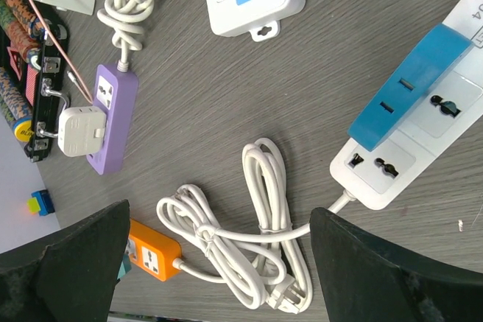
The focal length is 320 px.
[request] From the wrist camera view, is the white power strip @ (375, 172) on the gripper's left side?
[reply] No
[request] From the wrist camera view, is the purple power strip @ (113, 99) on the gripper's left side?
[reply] Yes
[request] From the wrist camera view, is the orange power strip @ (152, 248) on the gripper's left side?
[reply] Yes
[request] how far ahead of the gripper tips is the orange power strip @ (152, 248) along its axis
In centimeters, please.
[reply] 11.7 cm
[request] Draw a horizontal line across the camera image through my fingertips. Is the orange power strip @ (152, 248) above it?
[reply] No
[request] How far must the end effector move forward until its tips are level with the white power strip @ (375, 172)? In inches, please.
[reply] 2.3 in
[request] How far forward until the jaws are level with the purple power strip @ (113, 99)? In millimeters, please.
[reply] 250 mm
